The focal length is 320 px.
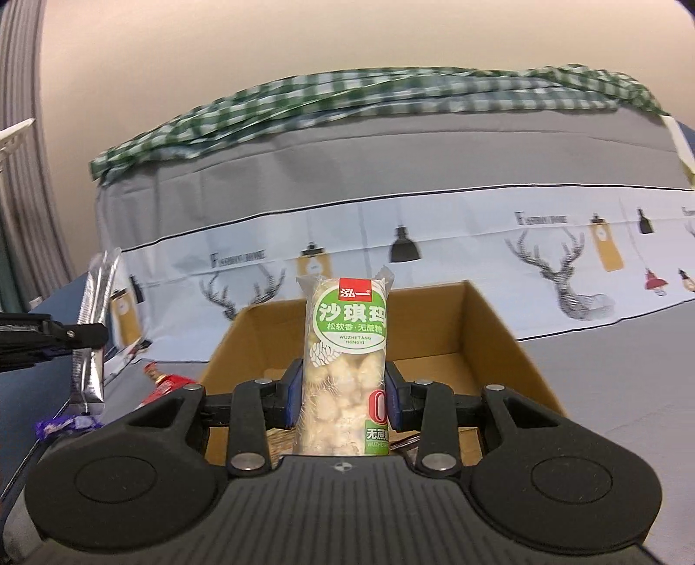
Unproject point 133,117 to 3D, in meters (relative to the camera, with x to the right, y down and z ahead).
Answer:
(-0.602, -0.498, 0.687)

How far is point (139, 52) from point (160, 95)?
0.183 m

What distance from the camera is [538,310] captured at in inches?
19.69

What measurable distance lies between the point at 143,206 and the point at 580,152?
999 millimetres

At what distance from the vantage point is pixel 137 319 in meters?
0.590

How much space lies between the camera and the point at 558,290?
50.9 cm

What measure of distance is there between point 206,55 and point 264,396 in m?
0.919

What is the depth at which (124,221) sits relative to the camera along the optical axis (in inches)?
23.76

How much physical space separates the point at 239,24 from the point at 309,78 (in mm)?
272

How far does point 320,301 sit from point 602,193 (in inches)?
29.57

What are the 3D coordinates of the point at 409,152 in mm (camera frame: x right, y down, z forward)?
(127, -266, 577)

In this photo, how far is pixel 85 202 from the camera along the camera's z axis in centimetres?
77.2

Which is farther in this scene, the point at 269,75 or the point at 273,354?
the point at 269,75

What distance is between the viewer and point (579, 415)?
28.7 cm

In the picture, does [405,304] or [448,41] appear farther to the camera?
[448,41]

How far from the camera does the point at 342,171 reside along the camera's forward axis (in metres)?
0.587

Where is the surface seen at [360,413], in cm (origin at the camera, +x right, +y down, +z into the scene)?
(0.6, 4.5, 11.4)

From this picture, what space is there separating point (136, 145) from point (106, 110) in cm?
35.9

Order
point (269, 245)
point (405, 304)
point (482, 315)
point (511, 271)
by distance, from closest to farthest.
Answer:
point (482, 315)
point (405, 304)
point (511, 271)
point (269, 245)

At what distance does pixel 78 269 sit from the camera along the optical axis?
85.9 centimetres

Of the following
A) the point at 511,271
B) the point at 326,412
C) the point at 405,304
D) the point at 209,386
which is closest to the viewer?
the point at 326,412

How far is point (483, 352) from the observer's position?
33.0cm

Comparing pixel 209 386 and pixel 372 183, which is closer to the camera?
pixel 209 386
